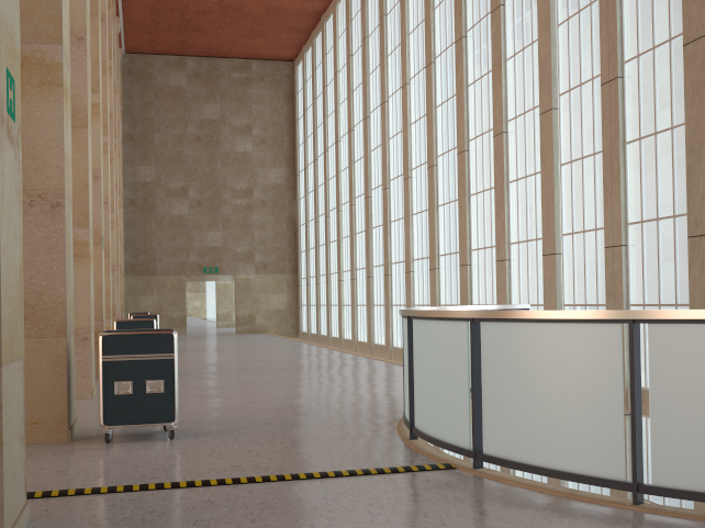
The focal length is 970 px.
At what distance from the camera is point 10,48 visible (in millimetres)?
8353

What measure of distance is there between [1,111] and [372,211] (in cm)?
3485

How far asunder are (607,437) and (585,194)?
13.7 meters

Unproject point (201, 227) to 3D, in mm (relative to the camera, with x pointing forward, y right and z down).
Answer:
(61408, -9346, -2242)

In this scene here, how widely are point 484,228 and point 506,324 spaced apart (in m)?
18.5

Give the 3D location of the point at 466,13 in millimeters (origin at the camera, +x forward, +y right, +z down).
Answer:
(29813, 3498, -7679)

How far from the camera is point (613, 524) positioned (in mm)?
7904

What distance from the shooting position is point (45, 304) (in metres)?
13.9

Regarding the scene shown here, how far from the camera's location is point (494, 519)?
8.22 m

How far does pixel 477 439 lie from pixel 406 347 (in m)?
3.10

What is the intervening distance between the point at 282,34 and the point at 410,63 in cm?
2214

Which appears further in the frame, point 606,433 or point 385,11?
point 385,11

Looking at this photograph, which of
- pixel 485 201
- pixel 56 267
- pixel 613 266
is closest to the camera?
pixel 56 267

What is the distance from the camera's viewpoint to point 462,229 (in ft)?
98.1

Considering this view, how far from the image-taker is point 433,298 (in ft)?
109

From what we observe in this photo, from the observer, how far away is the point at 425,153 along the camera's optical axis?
113 ft

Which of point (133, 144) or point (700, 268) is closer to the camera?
point (700, 268)

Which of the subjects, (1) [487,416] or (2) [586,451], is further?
(1) [487,416]

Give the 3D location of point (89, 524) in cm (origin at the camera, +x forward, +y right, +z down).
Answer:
(861, -228, 227)

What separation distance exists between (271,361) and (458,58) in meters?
11.3

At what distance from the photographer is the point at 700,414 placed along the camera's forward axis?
8.08 meters

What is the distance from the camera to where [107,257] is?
110 feet

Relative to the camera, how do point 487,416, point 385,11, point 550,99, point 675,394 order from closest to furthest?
point 675,394 < point 487,416 < point 550,99 < point 385,11
